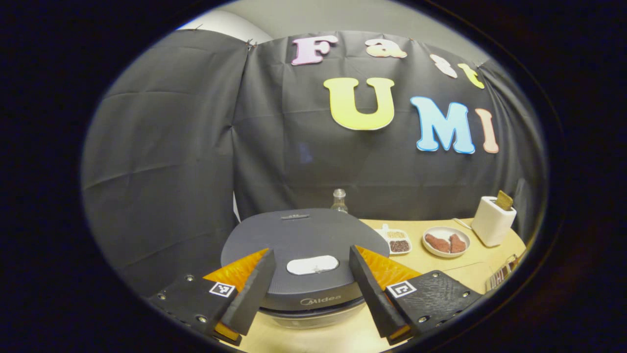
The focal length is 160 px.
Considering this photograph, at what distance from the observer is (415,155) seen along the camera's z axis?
0.605m

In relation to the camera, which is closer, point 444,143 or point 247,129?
point 444,143

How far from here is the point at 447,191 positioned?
567 millimetres

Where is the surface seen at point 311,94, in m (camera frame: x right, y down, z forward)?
(-0.013, -0.471, 0.676)

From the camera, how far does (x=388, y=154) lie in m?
0.642

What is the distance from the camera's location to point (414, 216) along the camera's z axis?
25.36 inches

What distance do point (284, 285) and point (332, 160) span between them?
635 mm

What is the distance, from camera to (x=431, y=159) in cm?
58.0

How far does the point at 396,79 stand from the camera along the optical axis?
562mm

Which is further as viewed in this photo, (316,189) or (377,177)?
(316,189)

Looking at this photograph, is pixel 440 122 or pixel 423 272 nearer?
pixel 423 272

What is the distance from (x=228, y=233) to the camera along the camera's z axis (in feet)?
2.473

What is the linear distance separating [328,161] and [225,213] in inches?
25.17

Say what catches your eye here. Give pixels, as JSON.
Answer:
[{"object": "rice cooker", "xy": [303, 235]}]

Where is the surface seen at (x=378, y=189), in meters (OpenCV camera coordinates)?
(0.301, 0.058, 0.679)

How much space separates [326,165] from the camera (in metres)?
0.712

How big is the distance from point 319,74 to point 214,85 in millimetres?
595

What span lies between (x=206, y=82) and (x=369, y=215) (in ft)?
3.927
